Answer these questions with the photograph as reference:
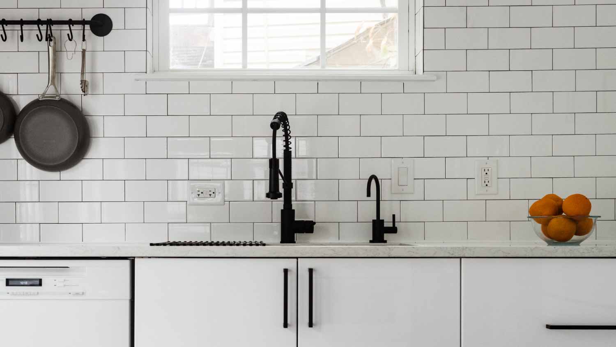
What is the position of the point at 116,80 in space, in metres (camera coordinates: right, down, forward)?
(-0.86, -0.42, 2.17)

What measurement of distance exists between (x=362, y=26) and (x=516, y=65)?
724 mm

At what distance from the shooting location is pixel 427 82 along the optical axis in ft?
7.14

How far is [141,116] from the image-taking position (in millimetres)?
2172

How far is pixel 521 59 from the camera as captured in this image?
2.17m

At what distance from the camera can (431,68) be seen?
218 centimetres

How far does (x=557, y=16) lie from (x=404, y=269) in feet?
4.66

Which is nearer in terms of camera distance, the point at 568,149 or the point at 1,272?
the point at 1,272

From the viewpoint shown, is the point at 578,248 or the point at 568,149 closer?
the point at 578,248

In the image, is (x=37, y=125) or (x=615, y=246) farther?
(x=37, y=125)

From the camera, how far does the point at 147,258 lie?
1.61m

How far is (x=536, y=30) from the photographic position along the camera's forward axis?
2.18 meters

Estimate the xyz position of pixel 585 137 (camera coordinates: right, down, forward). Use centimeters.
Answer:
(124, -16, 216)

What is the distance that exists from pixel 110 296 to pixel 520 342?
53.3 inches

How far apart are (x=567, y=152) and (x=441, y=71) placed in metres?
0.67

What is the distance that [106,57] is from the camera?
217 cm

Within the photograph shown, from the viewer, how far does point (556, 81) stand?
2.17 meters

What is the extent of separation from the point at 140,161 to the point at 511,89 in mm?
1686

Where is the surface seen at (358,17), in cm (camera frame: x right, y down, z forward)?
(24, -74, 232)

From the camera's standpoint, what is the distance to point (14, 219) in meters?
2.16

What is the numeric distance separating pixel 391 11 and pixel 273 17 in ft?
1.84
